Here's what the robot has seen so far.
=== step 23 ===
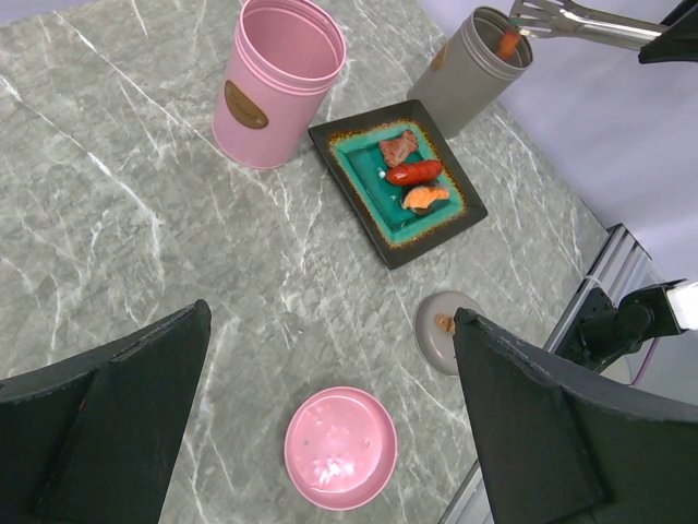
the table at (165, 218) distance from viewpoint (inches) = 17.5
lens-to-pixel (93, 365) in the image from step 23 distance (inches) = 3.5
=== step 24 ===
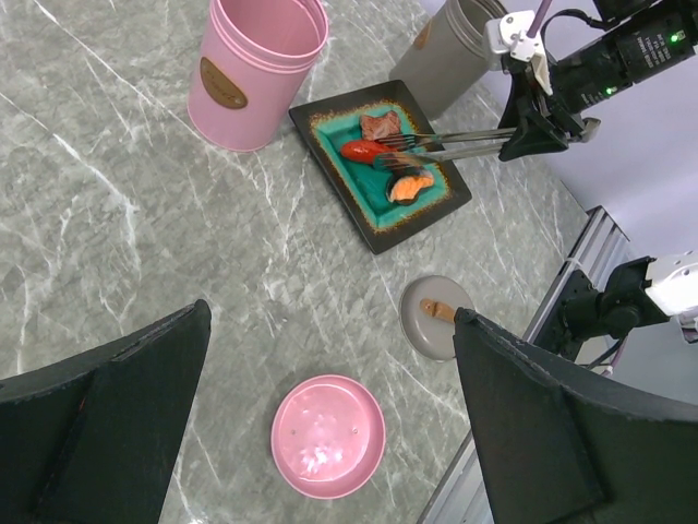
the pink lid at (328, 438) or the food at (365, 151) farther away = food
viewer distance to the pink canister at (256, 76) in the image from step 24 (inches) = 15.0
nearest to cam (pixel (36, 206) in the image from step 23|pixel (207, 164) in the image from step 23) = pixel (36, 206) in the image from step 23
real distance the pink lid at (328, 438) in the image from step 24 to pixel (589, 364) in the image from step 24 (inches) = 17.9
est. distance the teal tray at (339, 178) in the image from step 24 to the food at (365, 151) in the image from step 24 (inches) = 2.1
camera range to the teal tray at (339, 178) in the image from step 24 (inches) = 20.7
